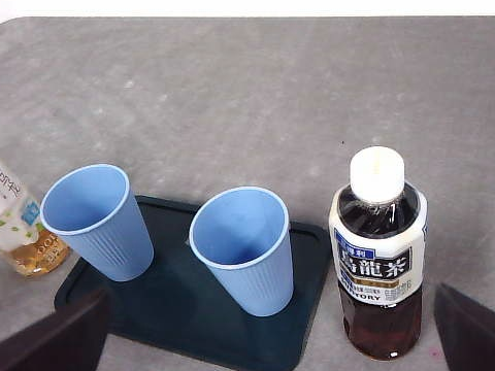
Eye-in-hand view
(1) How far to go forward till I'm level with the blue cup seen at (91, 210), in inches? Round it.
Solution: Close to 13 in.
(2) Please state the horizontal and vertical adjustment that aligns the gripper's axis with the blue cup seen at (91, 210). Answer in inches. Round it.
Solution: Shift 7 in to the left and 5 in down.
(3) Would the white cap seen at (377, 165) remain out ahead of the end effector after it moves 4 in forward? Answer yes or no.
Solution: yes
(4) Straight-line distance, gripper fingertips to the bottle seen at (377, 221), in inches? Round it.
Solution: Approximately 6 in.
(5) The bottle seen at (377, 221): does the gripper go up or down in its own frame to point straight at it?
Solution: For pointing at the bottle seen at (377, 221), the required vertical shift in the tool frame is down.
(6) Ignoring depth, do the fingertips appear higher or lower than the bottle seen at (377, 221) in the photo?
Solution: The fingertips are lower in the photo.
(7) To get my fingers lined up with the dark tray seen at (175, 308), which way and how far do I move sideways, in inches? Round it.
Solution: About 4 in to the left.
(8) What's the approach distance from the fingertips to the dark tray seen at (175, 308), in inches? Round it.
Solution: Roughly 11 in ahead of the tips.
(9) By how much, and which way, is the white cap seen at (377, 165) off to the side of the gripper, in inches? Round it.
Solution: 2 in to the right, roughly.
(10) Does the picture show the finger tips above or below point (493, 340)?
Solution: In the picture, the finger tips are above point (493, 340).
